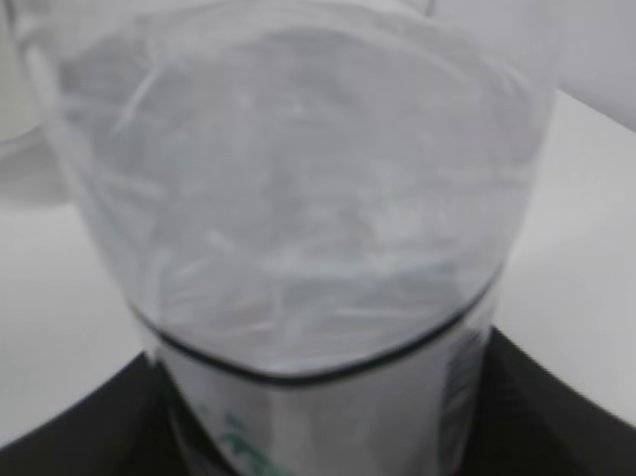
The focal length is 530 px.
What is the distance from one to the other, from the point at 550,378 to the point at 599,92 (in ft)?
1.171

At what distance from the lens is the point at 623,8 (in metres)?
0.342

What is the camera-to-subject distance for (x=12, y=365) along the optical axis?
7.69 inches

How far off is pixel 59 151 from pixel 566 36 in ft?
1.134

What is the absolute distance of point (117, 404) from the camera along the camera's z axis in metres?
0.080

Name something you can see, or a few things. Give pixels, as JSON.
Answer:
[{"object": "bottle", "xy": [309, 198]}]

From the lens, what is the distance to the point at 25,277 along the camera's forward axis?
0.224 metres

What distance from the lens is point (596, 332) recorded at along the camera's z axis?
232mm

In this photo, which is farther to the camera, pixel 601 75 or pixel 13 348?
pixel 601 75

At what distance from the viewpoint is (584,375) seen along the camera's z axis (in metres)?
0.215

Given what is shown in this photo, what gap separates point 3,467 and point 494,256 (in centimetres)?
23.5

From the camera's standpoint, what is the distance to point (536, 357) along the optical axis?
22.0 cm

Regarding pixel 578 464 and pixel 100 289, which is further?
pixel 100 289

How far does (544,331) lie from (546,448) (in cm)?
17.8

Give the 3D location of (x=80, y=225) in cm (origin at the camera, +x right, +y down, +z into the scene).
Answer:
(-10.9, -0.6, 25.0)

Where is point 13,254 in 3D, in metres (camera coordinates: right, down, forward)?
(-0.130, 0.007, 0.233)

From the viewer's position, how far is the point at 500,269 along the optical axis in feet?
0.839

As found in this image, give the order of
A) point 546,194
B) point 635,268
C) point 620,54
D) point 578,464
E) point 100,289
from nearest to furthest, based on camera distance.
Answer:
point 578,464, point 100,289, point 635,268, point 546,194, point 620,54
